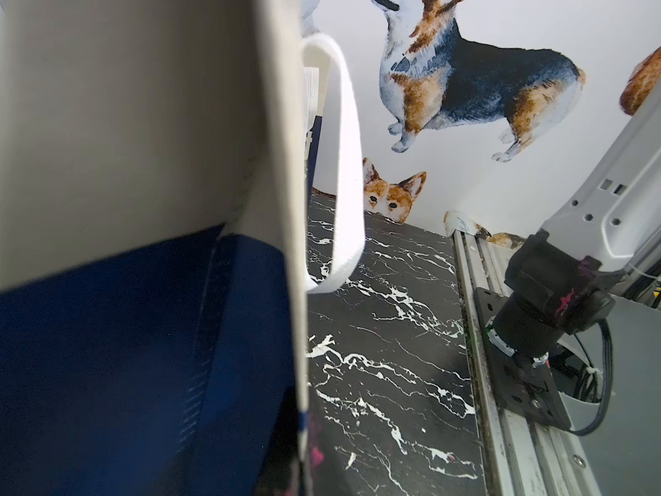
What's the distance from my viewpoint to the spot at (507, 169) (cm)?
59.9 cm

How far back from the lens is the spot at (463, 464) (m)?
0.282 m

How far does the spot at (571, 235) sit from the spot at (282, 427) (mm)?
356 mm

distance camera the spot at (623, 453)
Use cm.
33.6 cm

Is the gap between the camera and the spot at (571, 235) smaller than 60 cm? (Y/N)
Y

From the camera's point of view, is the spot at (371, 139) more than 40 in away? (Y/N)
N

